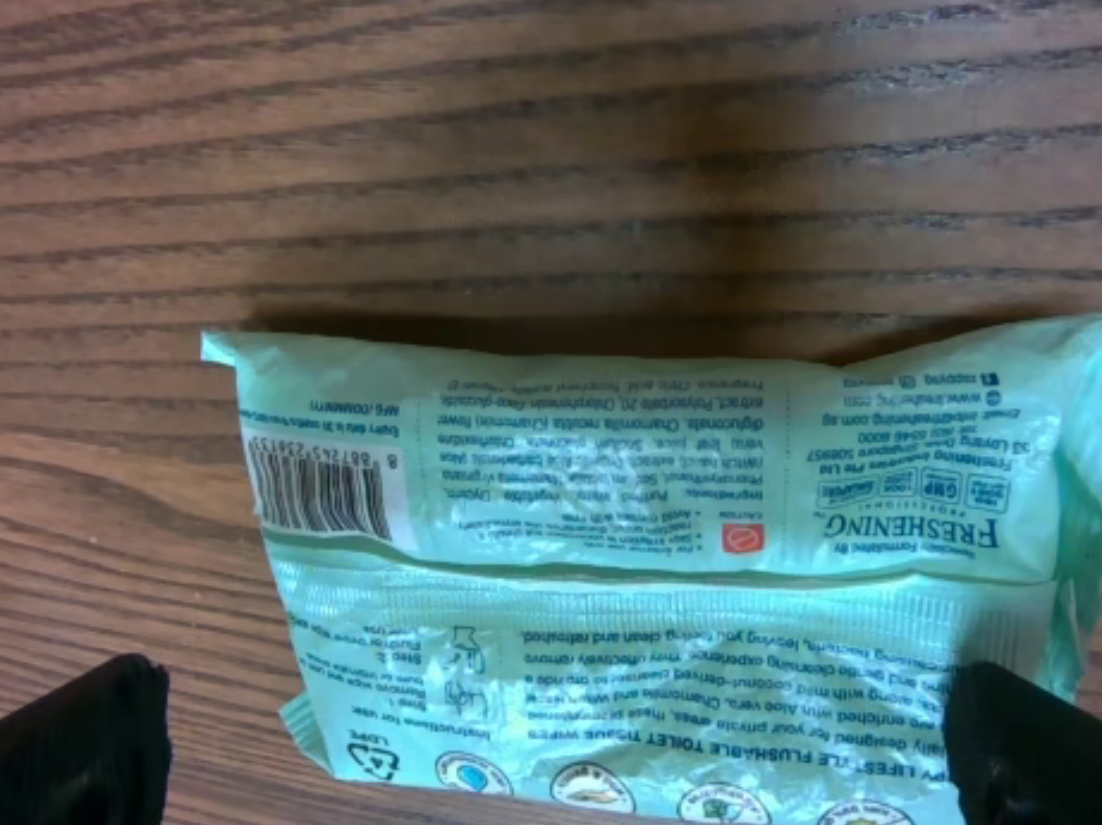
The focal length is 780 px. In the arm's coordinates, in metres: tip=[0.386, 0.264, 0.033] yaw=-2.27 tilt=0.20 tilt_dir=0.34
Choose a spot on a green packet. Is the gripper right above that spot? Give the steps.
Green packet: at (649, 572)
Going straight down, the gripper lands at: (591, 636)
Gap right in the image ~ 0.008 m
Gap up in the image ~ 0.011 m
Image right, in the arm's axes = (cos(yaw), sin(yaw)) = (cos(-2.27), sin(-2.27)) = (-0.644, -0.765)
Image up, in the arm's axes = (-sin(yaw), cos(yaw)) = (0.765, -0.644)
Move = gap right * image right + gap up * image up = 0.008 * (-0.644, -0.765) + 0.011 * (0.765, -0.644) = (0.003, -0.013) m
Target = tip + move = (0.386, 0.264) + (0.003, -0.013) = (0.389, 0.251) m
Distance to move = sqrt(0.003**2 + (-0.013)**2) = 0.013 m
Lined up (within 0.02 m)? 0.013 < 0.02, so yes
